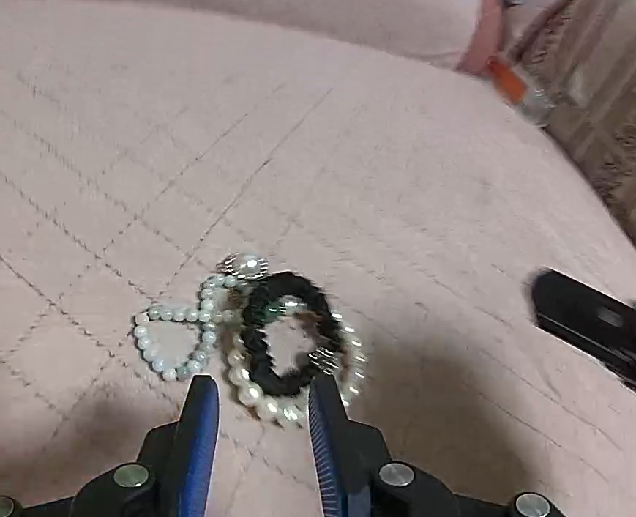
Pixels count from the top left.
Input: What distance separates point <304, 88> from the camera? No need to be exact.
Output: ~0.38 m
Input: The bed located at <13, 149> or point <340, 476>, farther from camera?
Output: the bed located at <13, 149>
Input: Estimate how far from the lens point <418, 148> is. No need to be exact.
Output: ~0.40 m
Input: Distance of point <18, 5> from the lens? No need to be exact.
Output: ~0.31 m
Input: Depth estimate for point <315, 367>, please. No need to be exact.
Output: ~0.20 m
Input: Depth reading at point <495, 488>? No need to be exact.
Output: ~0.20 m
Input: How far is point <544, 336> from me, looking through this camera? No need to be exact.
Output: ~0.31 m
